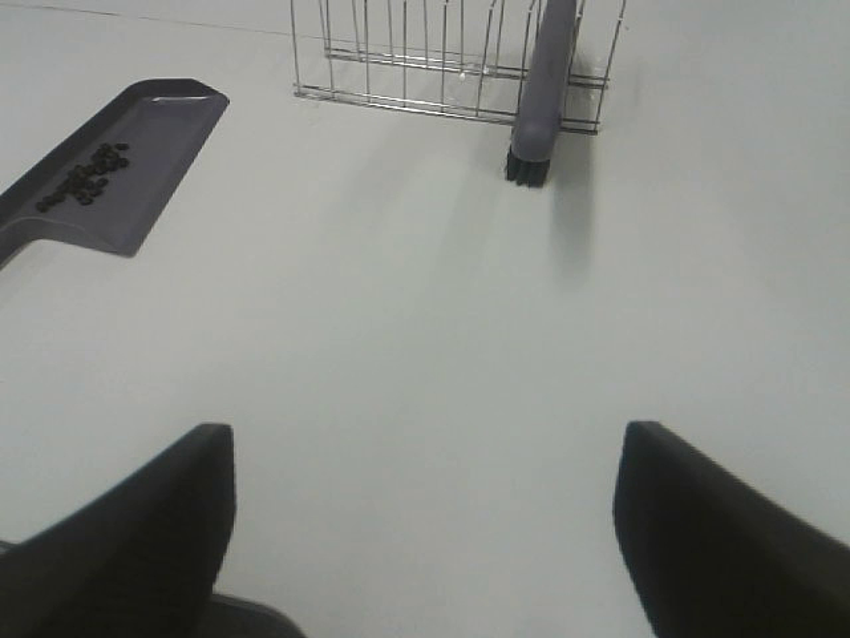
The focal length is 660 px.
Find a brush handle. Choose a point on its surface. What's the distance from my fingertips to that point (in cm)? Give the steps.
Where the fingertips would meet: pixel (426, 468), depth ≈ 12.0 cm
Brush handle: pixel (535, 126), depth ≈ 42.4 cm
Forward = object depth − fingertip depth = 42.4 − 12.0 = 30.4 cm
Right of the fingertips ≈ 7.0 cm
Down from the fingertips ≈ -13.9 cm
Distance = √(forward² + right² + down²) = √(30.4² + 7.0² + (-13.9)²) = 34.2 cm
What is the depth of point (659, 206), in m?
0.548
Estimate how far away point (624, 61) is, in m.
0.699
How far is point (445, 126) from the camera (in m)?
0.623
